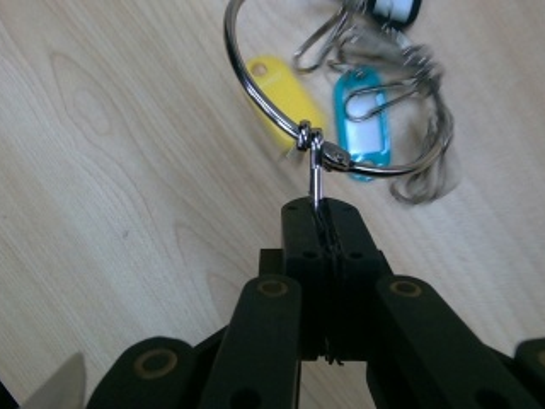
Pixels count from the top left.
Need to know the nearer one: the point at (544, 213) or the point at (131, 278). The point at (544, 213) is closest.
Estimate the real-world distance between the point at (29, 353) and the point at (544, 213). 10.1 inches or so.
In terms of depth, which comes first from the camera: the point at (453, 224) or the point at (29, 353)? The point at (453, 224), it seems.
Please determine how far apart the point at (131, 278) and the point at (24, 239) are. About 2.3 inches.
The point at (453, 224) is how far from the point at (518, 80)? Roughly 2.6 inches.
